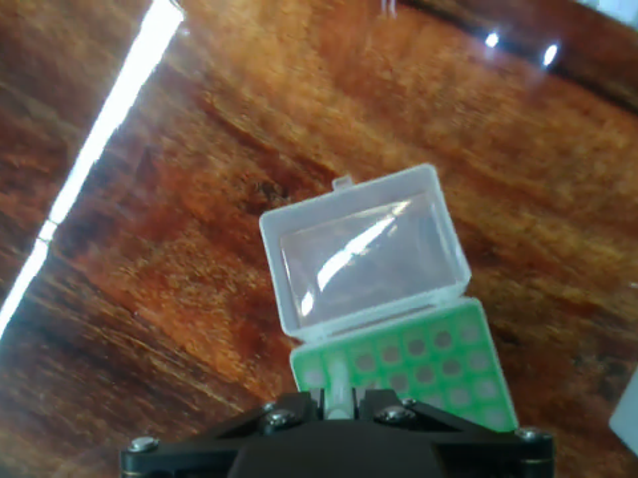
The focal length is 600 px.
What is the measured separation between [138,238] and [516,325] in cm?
32.7

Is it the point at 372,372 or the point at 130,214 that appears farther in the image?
the point at 130,214

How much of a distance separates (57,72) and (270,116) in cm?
18.8

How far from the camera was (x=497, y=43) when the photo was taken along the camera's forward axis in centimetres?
48.8

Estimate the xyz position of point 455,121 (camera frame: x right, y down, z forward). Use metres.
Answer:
(0.113, -0.098, 0.492)

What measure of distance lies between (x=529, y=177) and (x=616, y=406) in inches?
7.89

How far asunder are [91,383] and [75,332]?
0.05 metres

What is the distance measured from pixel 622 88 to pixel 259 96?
0.30 metres

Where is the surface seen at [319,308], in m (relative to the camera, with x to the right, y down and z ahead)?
(0.001, 0.050, 0.427)

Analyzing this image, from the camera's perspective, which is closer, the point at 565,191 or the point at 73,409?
the point at 565,191

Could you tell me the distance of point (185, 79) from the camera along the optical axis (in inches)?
20.35

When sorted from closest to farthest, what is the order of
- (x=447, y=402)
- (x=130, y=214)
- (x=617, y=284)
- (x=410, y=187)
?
(x=447, y=402)
(x=410, y=187)
(x=617, y=284)
(x=130, y=214)

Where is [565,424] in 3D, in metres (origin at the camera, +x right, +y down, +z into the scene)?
(0.203, 0.152, 0.488)

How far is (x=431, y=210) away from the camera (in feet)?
1.36

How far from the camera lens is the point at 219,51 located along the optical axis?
0.51 meters

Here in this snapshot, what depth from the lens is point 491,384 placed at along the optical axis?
1.191ft

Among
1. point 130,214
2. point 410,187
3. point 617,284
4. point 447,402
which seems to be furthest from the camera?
point 130,214

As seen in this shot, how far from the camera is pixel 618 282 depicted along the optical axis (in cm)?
48.0

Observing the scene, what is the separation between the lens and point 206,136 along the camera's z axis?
0.52m

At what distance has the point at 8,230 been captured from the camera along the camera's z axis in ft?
1.76

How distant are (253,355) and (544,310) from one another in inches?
9.69

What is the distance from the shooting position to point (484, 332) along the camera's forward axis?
1.192 ft

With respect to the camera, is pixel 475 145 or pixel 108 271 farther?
pixel 108 271
